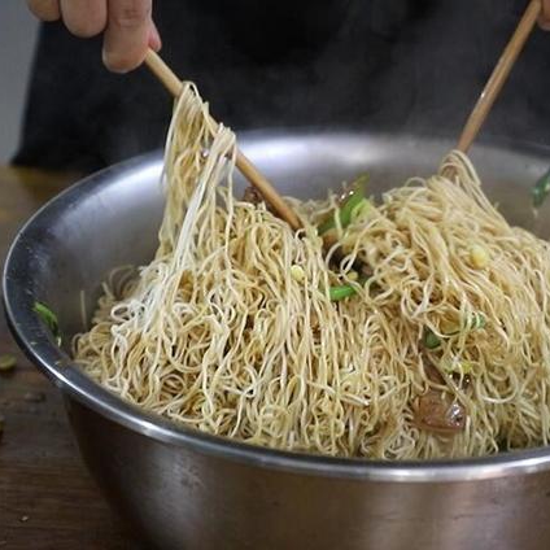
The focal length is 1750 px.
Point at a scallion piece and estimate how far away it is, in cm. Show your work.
Pixel: (348, 205)
Endpoints: (322, 234), (369, 177)
Size in the image = sqrt((369 - 322)^2 + (234 - 177)^2) = 74 px
Actual size ≈ 3.8 cm
Depth = focal length * actual size / size in the image = 1750 * 3.8 / 74 = 89.9 cm
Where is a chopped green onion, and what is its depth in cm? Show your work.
Pixel: (470, 324)
Endpoints: (424, 343), (484, 318)
Size in the image = sqrt((484 - 424)^2 + (343 - 318)^2) = 65 px
Actual size ≈ 3.1 cm
Depth = focal length * actual size / size in the image = 1750 * 3.1 / 65 = 83.5 cm
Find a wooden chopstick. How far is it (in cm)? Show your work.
Pixel: (241, 157)
Endpoints: (148, 51), (300, 227)
Size in the image = sqrt((300 - 148)^2 + (227 - 51)^2) = 233 px
Actual size ≈ 11.7 cm
Depth = focal length * actual size / size in the image = 1750 * 11.7 / 233 = 87.9 cm
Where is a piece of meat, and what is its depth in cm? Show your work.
Pixel: (439, 407)
Endpoints: (424, 369), (449, 432)
Size in the image = sqrt((449 - 424)^2 + (432 - 369)^2) = 68 px
Actual size ≈ 3.2 cm
Depth = focal length * actual size / size in the image = 1750 * 3.2 / 68 = 82.4 cm
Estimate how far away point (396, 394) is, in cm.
84.7
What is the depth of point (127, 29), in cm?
79.6
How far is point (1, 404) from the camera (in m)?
0.924
